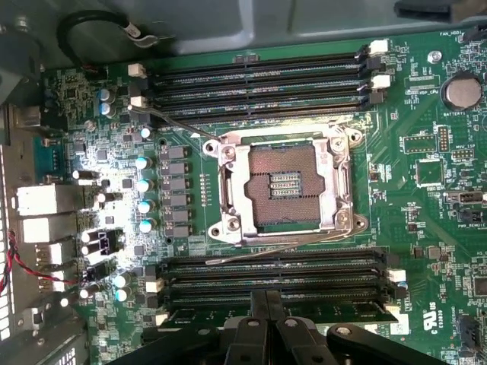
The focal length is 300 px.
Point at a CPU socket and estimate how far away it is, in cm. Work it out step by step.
Location: (284, 184)
Edges: (219, 188), (350, 181)
Apparent size = sqrt((350 - 219)^2 + (188 - 181)^2) = 131 px
True size: about 8.4 cm
Distance from the camera = focal length * true size / apparent size = 300 * 8.4 / 131 = 19.2 cm
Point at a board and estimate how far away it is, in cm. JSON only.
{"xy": [423, 151], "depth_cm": 19.0}
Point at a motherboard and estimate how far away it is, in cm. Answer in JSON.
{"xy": [315, 172], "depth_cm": 19.3}
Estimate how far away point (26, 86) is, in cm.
19.5
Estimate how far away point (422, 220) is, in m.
0.191
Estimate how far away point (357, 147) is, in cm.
19.3
